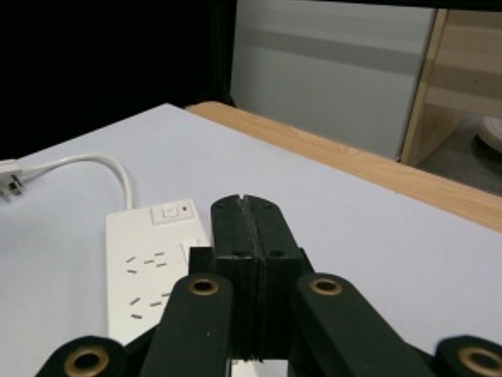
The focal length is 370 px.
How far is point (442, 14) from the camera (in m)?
1.143
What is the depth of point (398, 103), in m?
1.336
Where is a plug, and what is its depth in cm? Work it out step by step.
Pixel: (4, 172)
Opposite edges: (2, 161), (2, 194)
Size in the image = 194 - 161 = 33 px
Actual size ≈ 3.8 cm
Distance = focal length · actual size / size in the image = 370 · 3.8 / 33 = 42.6 cm
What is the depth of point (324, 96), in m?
1.517
